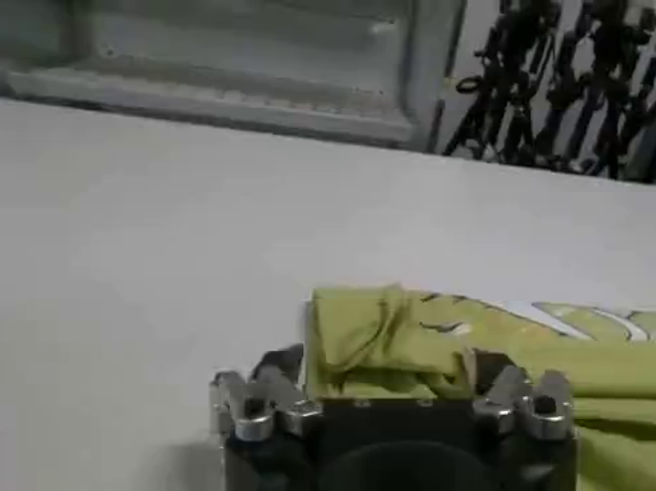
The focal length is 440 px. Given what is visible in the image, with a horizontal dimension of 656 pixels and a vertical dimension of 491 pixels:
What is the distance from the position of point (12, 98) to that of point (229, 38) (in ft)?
1.875

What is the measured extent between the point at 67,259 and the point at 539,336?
0.299m

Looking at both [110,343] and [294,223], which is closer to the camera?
[110,343]

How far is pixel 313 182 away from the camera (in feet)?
1.518

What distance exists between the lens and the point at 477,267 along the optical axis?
34.0cm

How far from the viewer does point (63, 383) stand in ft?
0.660

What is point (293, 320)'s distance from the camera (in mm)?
257

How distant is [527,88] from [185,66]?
95.3cm

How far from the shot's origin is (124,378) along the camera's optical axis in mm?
207

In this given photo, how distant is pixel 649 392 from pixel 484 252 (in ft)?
0.527

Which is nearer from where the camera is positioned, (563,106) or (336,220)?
(336,220)

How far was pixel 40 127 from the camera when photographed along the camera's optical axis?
1.677ft

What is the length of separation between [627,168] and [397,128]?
89.6 cm

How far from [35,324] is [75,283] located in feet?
0.126

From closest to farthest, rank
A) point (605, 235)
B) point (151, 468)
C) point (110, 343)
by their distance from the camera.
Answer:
1. point (151, 468)
2. point (110, 343)
3. point (605, 235)

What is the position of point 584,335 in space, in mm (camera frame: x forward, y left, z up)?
(264, -162, -57)

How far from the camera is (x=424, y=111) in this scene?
99.0cm

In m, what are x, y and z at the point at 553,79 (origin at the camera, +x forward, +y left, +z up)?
(1.147, -0.610, 0.449)

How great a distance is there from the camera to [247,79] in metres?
1.277

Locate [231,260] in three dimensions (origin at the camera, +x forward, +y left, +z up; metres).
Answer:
(0.308, 0.065, -0.011)

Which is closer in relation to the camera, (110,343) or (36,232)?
(110,343)

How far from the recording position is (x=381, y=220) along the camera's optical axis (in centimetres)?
39.7

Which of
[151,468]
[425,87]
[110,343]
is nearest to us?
[151,468]
